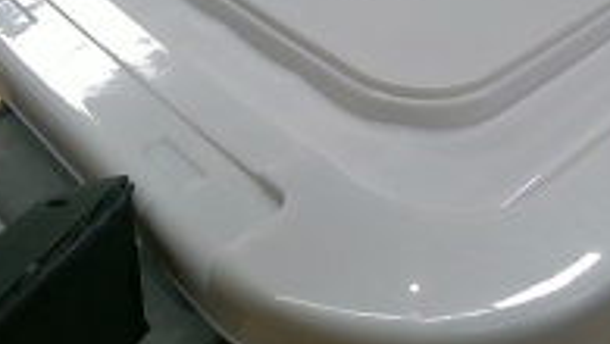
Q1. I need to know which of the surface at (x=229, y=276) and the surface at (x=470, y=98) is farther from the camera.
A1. The surface at (x=470, y=98) is further away.

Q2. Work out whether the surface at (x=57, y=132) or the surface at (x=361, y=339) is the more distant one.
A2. Probably the surface at (x=57, y=132).

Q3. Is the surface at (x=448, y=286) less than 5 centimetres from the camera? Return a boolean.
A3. False

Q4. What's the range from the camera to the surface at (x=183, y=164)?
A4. Looks like 9.6 centimetres.

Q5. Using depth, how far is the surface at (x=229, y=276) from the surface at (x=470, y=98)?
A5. Roughly 4.7 centimetres in a straight line.

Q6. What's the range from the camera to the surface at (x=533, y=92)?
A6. 11.0 centimetres.

